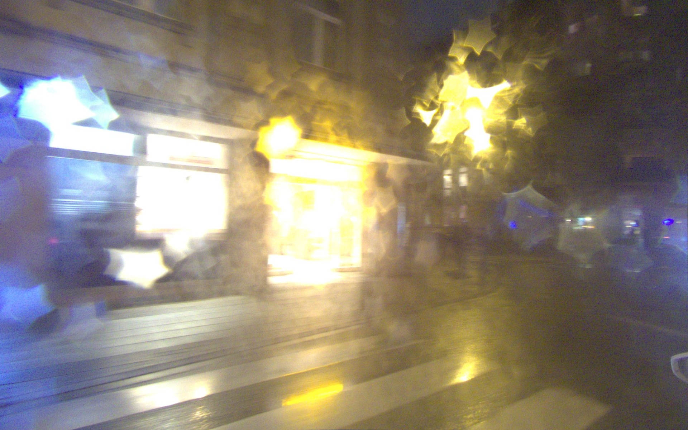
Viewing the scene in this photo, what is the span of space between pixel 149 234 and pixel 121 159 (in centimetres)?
135

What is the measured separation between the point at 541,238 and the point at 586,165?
602 cm

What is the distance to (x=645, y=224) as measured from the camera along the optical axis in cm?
2363

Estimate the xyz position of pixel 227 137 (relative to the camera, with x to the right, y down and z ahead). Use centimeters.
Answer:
(-243, -156, 719)

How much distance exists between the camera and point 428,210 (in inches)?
1486

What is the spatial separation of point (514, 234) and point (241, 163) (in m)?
27.6

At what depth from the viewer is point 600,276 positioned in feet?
34.8

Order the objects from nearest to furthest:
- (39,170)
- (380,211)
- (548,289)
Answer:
(39,170)
(548,289)
(380,211)

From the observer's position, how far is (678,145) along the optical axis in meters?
27.0

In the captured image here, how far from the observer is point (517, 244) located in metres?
23.6

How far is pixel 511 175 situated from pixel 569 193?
16.5ft

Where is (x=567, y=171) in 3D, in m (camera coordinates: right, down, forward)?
(16.49, -3.35, 26.35)

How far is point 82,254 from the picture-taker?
232 inches

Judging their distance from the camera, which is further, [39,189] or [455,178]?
[455,178]

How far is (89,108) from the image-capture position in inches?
218

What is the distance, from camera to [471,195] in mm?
33360

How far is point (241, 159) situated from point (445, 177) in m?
32.5

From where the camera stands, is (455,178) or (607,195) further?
(455,178)

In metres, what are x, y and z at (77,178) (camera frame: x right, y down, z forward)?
(-4.47, -0.63, 5.86)

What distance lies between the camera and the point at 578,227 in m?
28.2

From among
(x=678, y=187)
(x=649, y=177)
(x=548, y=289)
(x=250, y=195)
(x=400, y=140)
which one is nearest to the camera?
(x=250, y=195)

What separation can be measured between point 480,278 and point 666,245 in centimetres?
2464

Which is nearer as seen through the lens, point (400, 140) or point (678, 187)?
point (400, 140)
